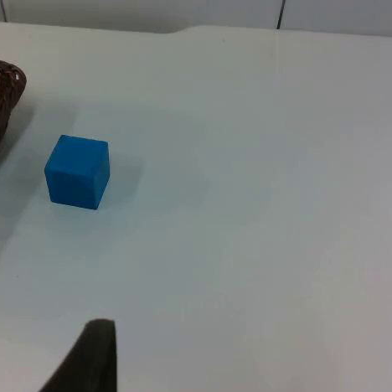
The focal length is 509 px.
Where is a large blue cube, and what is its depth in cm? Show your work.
Pixel: (78, 172)
Edges: (71, 205), (82, 137)
Size in pixels = √((82 − 71)² + (205 − 137)²) = 69 px
Real size ≈ 6.8 cm
Depth = focal length × real size / size in pixels = 509 × 6.8 / 69 = 50.2 cm
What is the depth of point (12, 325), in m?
0.427
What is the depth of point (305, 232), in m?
0.487
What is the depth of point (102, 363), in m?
0.091
